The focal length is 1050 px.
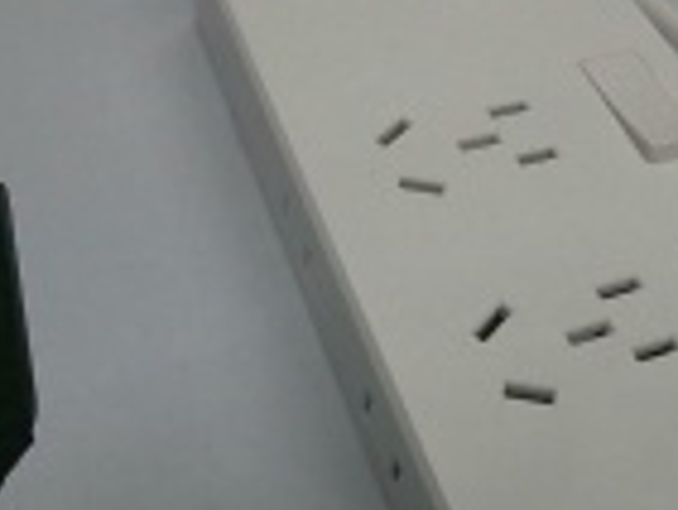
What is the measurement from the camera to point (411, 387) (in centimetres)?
16.1

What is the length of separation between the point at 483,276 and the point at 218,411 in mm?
52

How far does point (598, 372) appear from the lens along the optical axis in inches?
6.41

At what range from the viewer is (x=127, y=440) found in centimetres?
18.2

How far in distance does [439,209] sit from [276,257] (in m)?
0.04

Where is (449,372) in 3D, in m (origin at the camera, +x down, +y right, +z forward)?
(0.018, 0.018, 0.163)

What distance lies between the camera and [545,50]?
0.685 feet

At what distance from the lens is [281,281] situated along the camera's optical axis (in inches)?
7.98

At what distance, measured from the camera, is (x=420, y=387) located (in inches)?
6.34

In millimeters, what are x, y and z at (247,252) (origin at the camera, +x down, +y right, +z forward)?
(-1, -17, 207)

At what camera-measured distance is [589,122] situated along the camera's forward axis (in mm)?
196

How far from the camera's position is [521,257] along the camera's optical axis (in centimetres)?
17.6

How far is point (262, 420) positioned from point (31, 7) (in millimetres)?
121

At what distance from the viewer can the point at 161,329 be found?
196mm

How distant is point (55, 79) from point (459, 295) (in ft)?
0.36

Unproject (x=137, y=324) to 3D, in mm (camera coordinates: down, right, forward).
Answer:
(12, -36, 196)
